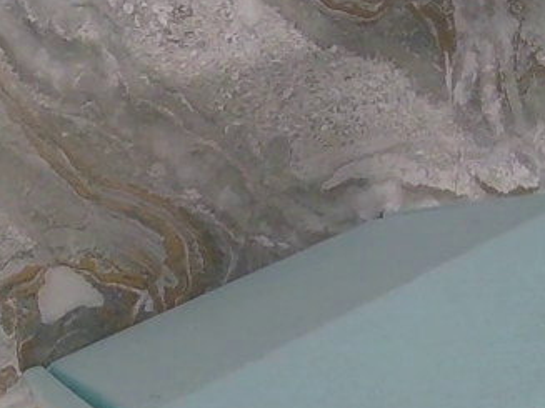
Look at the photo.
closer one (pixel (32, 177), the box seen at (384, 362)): the box seen at (384, 362)
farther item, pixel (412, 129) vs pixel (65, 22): pixel (412, 129)
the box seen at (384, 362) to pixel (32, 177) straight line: 5.2 in
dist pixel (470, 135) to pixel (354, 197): 2.8 in
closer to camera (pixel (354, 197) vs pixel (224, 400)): pixel (224, 400)
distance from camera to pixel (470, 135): 12.0 in
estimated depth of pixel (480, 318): 5.8 in
